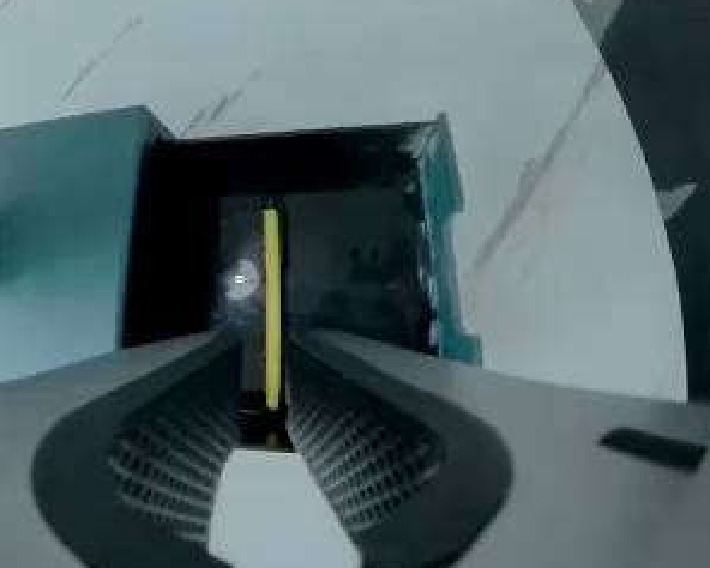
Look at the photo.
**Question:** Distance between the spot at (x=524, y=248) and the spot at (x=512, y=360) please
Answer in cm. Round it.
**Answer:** 6 cm

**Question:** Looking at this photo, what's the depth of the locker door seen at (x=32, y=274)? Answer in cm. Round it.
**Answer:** No locker door in view, so I can't say.

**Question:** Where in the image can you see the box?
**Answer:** (x=346, y=240)

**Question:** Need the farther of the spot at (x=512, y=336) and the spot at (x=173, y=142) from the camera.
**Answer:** the spot at (x=512, y=336)

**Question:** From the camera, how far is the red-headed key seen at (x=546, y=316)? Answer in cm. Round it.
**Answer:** This photo doesn't show any red-headed key.

